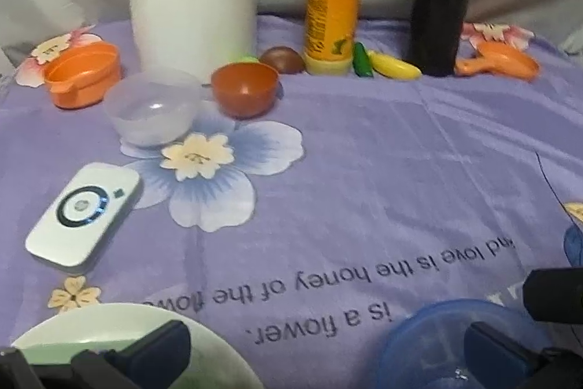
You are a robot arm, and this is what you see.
Calculate the distance from the orange bowl seen at <245, 90> to the white plate seen at <103, 325>. [cm] Reply in plain English. Roughly 25.9 centimetres.
Width across the orange bowl seen at <245, 90>, please. [cm] Reply in plain English. My estimate is 5.9 centimetres.
